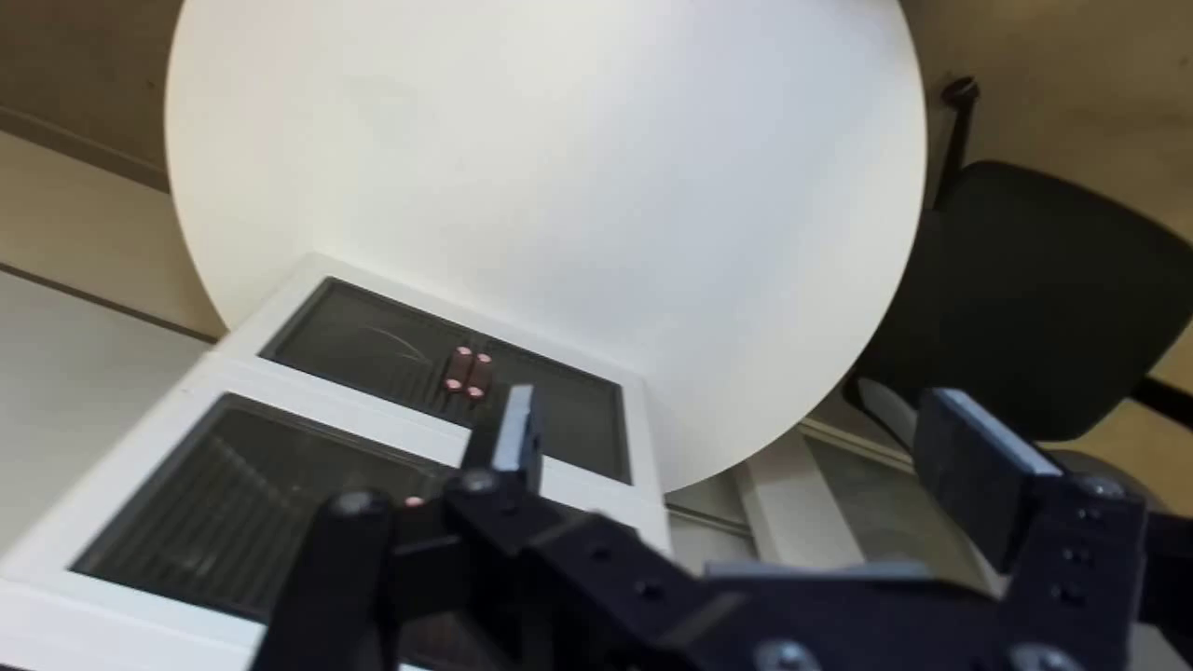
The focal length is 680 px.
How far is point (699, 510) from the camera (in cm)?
115.2
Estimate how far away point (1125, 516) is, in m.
0.110
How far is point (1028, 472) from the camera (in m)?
0.126
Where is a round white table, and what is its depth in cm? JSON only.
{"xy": [559, 139], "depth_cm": 80.0}
